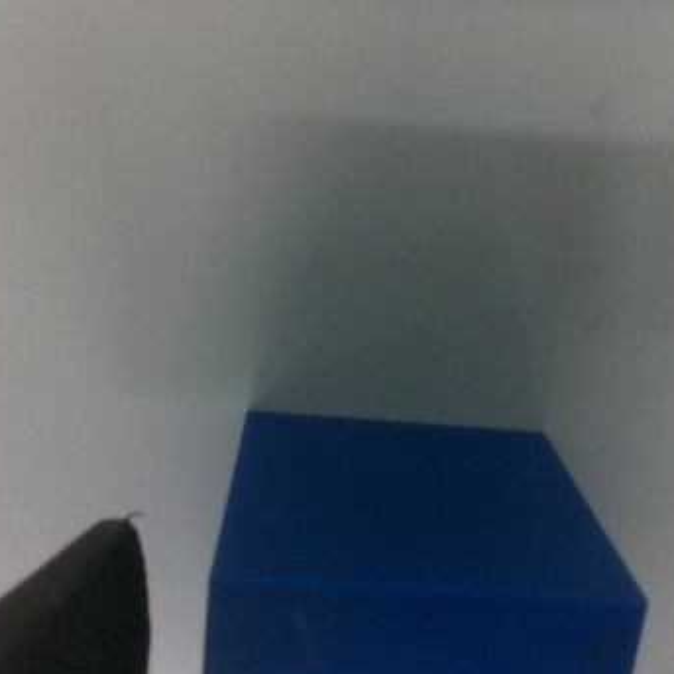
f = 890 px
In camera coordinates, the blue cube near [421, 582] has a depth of 4.3 inches.
